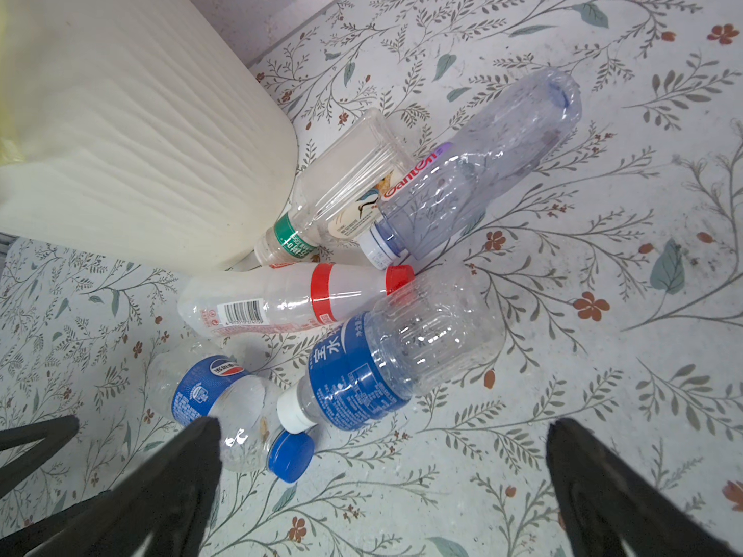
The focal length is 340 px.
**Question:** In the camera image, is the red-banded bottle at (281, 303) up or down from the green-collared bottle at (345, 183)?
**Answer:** Down.

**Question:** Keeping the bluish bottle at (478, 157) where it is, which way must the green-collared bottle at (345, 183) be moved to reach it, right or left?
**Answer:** Right.

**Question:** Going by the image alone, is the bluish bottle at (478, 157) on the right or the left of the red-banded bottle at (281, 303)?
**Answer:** Right.

